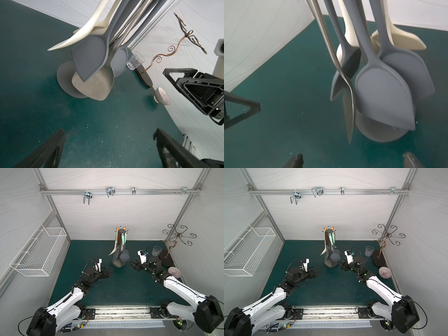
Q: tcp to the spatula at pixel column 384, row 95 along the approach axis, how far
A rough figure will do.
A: approximately 5 inches
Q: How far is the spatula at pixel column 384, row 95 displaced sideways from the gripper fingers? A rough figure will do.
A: right: 2 inches
